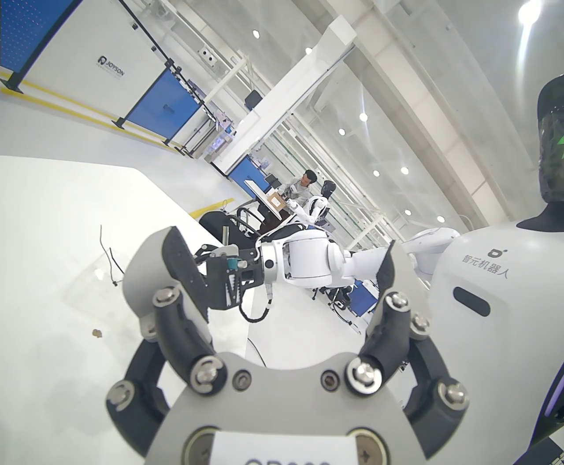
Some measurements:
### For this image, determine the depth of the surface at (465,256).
Approx. 341 mm.

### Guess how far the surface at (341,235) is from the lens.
Approx. 6337 mm.

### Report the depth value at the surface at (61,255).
Approx. 302 mm.

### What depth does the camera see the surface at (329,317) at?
Approx. 3836 mm.

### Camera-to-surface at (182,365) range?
Approx. 66 mm.

